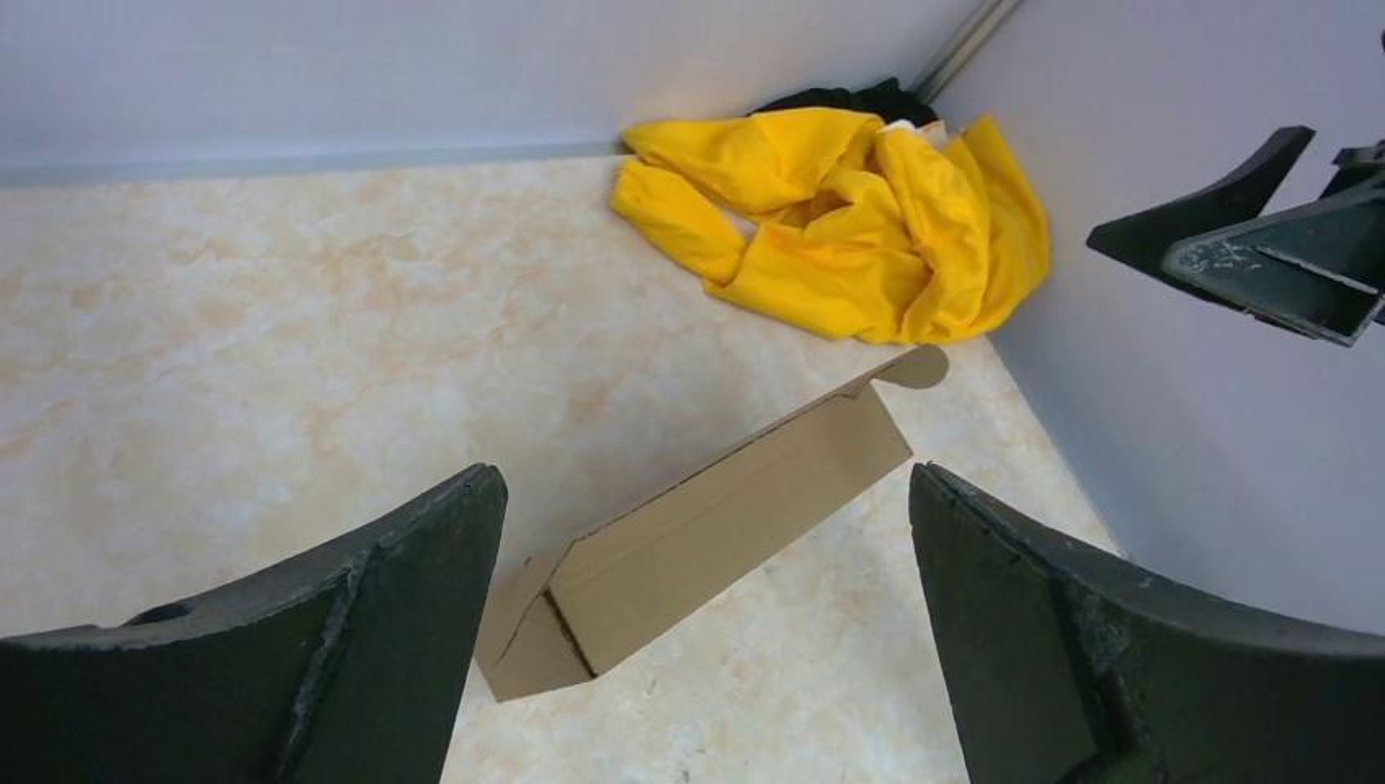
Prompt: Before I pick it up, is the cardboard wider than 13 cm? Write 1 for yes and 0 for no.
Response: 0

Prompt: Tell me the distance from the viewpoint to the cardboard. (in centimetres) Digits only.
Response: 32.9

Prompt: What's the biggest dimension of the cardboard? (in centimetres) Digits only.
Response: 30.7

